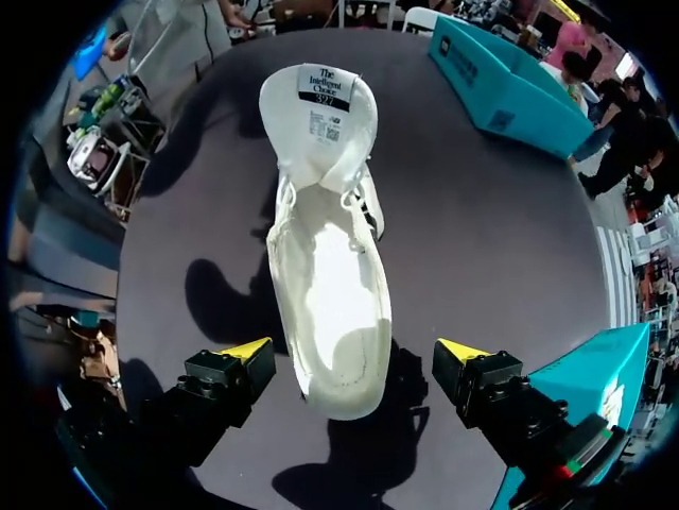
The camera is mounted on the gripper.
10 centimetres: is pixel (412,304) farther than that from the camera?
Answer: yes
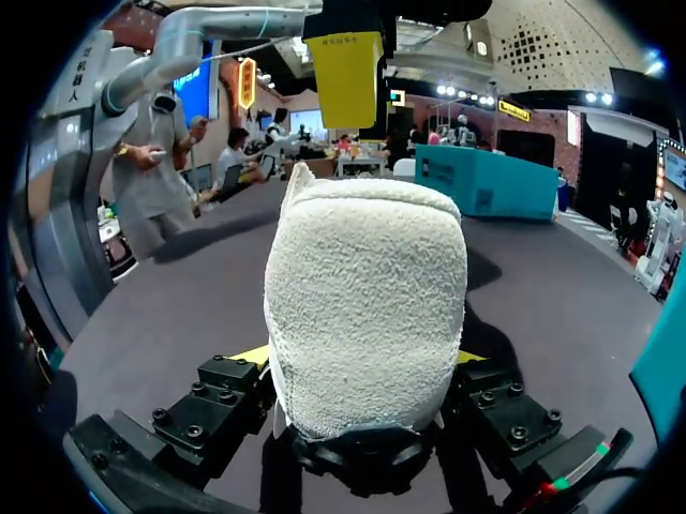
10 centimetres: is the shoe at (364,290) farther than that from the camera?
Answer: no
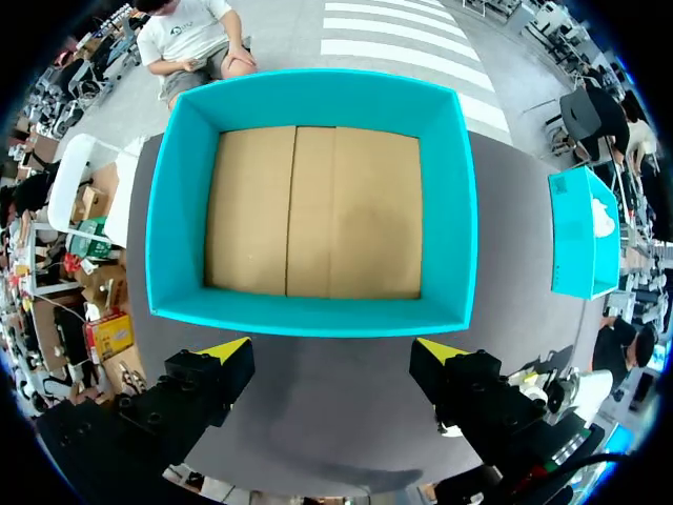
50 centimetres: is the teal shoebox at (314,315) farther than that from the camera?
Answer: no
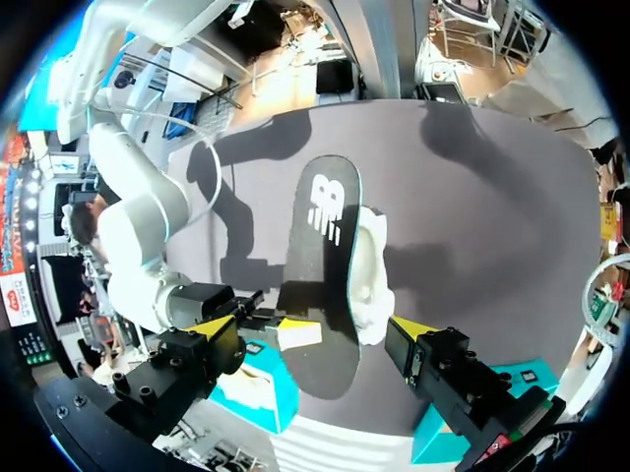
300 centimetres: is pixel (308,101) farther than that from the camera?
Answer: no
